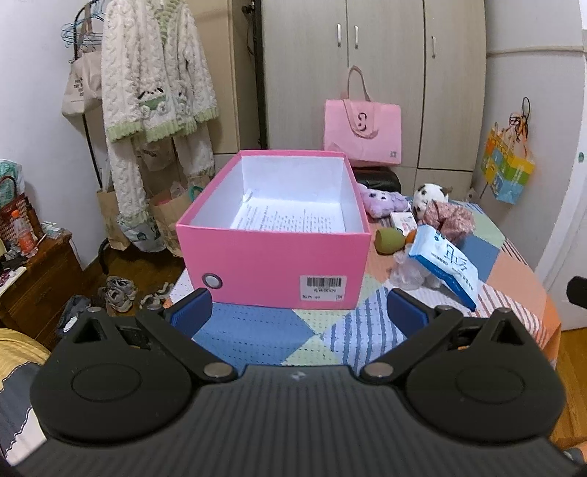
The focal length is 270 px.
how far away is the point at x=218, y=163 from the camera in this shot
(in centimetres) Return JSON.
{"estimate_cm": 133.2}

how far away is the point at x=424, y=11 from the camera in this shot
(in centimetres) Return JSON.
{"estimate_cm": 80.1}

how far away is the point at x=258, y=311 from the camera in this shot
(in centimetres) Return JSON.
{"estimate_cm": 30.8}

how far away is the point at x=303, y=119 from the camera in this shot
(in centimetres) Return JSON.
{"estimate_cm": 109.4}

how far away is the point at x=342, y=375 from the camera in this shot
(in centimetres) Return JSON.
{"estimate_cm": 5.8}

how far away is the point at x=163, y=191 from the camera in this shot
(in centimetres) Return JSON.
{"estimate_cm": 118.4}

